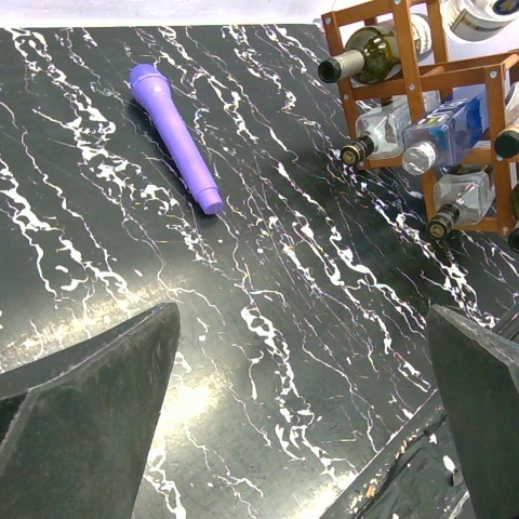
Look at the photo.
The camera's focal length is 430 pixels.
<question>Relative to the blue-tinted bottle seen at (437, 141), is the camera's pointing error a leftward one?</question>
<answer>yes</answer>
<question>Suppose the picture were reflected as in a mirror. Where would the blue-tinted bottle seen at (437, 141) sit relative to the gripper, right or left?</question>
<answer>left</answer>
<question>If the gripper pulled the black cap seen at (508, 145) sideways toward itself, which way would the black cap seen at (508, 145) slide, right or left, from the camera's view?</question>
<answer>left</answer>
